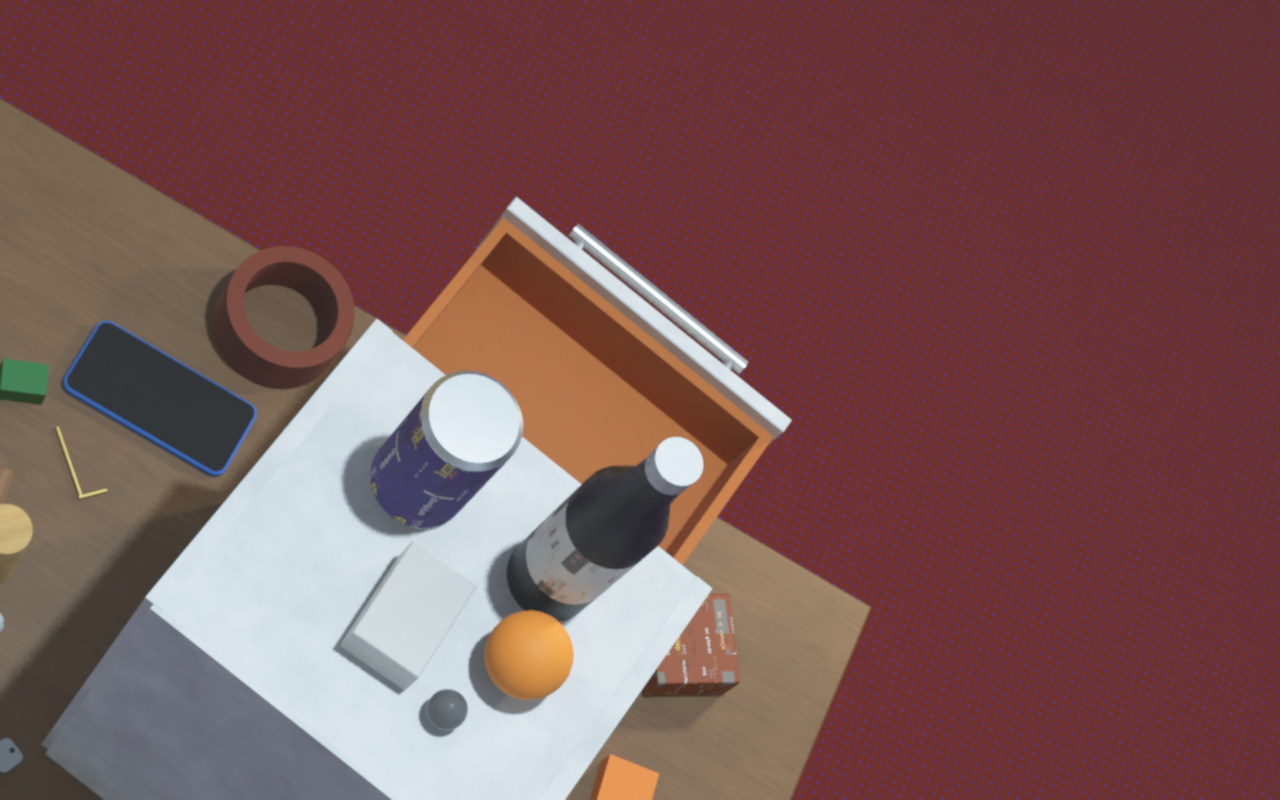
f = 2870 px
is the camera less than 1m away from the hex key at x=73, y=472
no
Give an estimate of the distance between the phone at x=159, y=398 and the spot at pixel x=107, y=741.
The real-world distance between the phone at x=159, y=398 and the spot at pixel x=107, y=741 is approximately 0.32m.
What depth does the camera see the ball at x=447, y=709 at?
The depth of the ball at x=447, y=709 is 1.80m.
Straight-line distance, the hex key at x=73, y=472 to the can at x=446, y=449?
The 3D distance between the hex key at x=73, y=472 and the can at x=446, y=449 comes to 0.53m.
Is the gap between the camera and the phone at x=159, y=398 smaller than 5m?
yes
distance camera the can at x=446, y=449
The depth of the can at x=446, y=449 is 1.75m.
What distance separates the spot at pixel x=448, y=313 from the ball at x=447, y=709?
A straight line from the spot at pixel x=448, y=313 to the ball at x=447, y=709 would be 0.34m long.
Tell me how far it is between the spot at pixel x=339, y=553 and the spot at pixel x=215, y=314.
The distance of the spot at pixel x=339, y=553 from the spot at pixel x=215, y=314 is about 0.48m.
